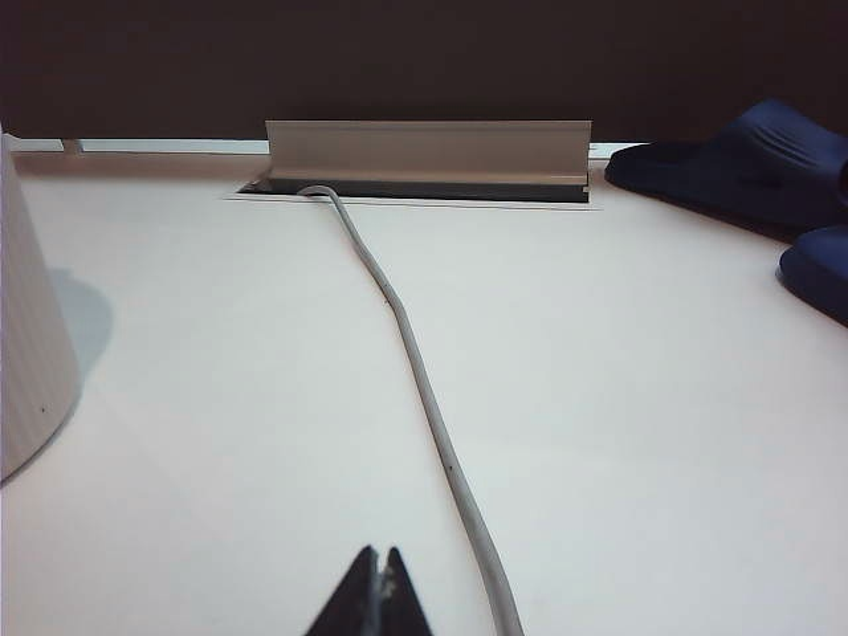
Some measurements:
How long would the raised white cover seen at (x=427, y=151) be if I held it up to a ruler? Round it. Don't use digits.
=> thirty-seven centimetres
How much is the width of the raised white cover seen at (x=427, y=151)? Round it. Don't use digits.
=> six centimetres
Work out how far the trash can seen at (x=27, y=359) is from the raised white cover seen at (x=427, y=151). Round it. Don't use digits.
=> forty-eight centimetres
Check which of the raised white cover seen at (x=427, y=151) and the table seen at (x=636, y=439) is farther from the camera.
=> the raised white cover
